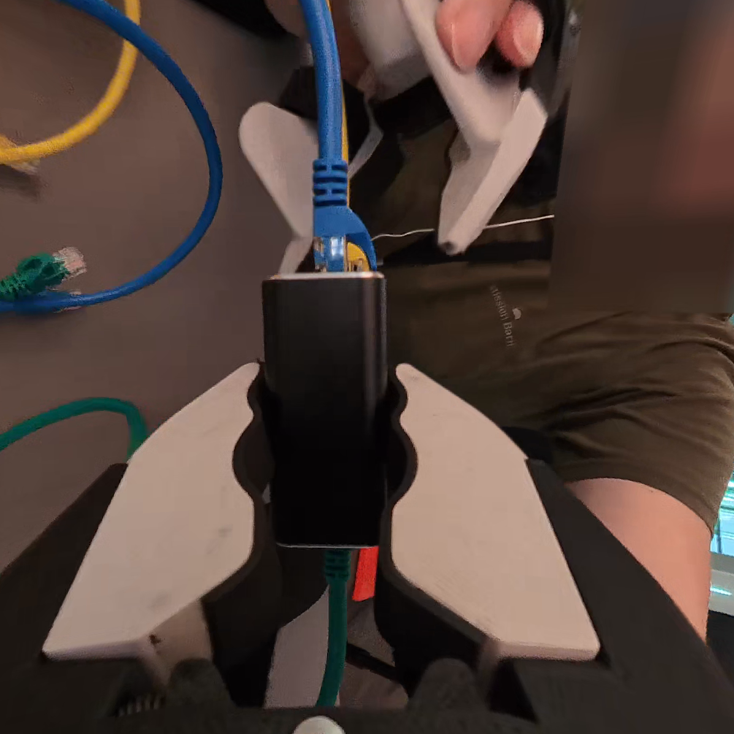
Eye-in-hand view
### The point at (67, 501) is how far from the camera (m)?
I'd say 0.304 m.

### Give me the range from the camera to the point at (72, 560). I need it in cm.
About 6.9 cm.

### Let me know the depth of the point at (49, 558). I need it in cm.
Depth: 6.9 cm.

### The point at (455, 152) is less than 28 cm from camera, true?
yes

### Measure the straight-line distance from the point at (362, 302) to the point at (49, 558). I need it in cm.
Just about 7.3 cm.

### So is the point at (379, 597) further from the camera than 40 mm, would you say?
yes

